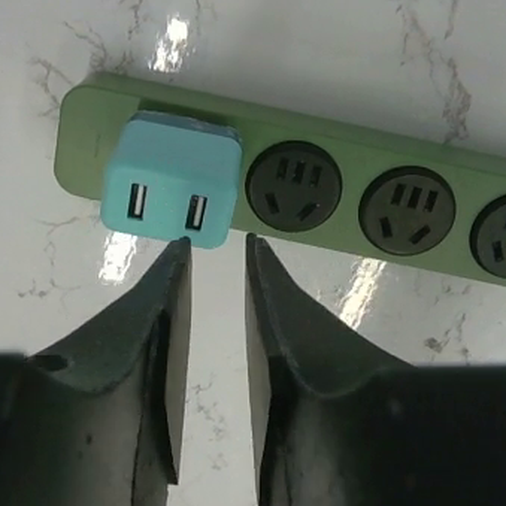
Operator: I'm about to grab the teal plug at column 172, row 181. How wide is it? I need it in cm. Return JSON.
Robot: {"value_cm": 4.0}
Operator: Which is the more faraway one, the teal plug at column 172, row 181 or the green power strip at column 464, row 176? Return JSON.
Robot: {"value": "green power strip"}
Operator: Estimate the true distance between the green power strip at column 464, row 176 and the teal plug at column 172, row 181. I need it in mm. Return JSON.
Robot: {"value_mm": 116}
